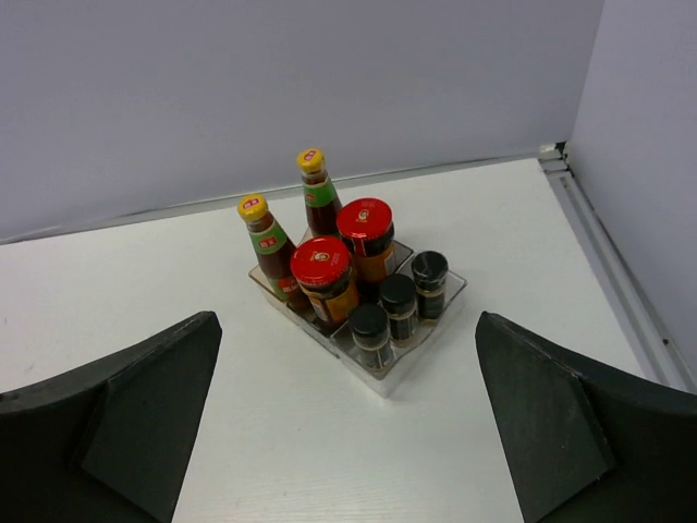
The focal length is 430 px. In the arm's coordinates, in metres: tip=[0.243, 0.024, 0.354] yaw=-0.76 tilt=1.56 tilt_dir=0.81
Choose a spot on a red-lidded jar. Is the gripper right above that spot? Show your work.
Red-lidded jar: at (366, 228)
Where the gripper would land: (414, 512)
Error right in the picture ≈ -0.019 m
Error up in the picture ≈ 0.258 m
Picture right, in the arm's axes = (cos(yaw), sin(yaw)) = (cos(-0.76), sin(-0.76)) = (0.725, -0.689)
Picture up, in the arm's axes = (-sin(yaw), cos(yaw)) = (0.689, 0.725)
Move = error right · picture right + error up · picture up = -0.019 · (0.725, -0.689) + 0.258 · (0.689, 0.725) = (0.164, 0.200) m
Goal = tip + move = (0.243, 0.024) + (0.164, 0.200) = (0.407, 0.224) m
Length of the move = √(0.164² + 0.200²) = 0.259 m
Lined up (within 0.02 m)? 0.259 ≥ 0.02, so no
